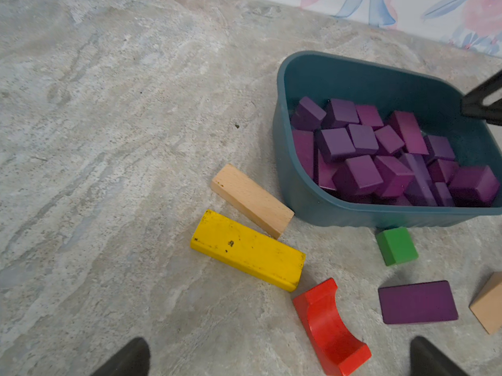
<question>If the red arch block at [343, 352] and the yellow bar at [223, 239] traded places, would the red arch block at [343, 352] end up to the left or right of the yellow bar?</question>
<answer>left</answer>
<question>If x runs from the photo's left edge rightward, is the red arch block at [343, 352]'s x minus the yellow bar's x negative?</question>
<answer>no</answer>
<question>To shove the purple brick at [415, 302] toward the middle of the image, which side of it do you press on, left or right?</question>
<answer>right</answer>
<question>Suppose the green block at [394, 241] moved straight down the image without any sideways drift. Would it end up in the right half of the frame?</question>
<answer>yes</answer>
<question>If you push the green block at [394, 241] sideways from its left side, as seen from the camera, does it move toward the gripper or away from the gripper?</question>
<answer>away from the gripper</answer>
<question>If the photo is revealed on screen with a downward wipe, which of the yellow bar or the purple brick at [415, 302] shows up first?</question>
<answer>the yellow bar</answer>
